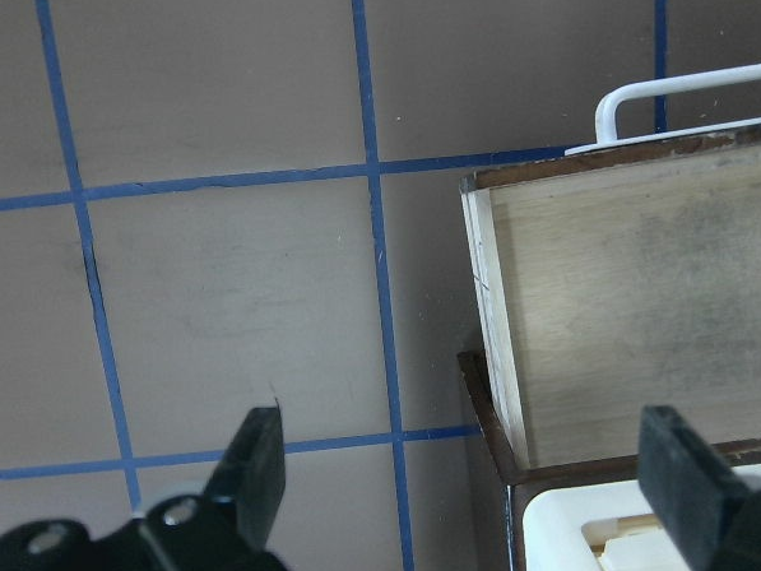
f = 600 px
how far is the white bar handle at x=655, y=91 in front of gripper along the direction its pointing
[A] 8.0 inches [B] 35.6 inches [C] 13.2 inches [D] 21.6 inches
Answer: A
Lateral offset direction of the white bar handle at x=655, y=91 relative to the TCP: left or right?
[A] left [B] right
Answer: B
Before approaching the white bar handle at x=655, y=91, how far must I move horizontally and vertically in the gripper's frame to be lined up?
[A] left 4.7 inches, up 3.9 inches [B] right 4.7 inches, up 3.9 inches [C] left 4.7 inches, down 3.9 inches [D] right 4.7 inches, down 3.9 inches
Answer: B
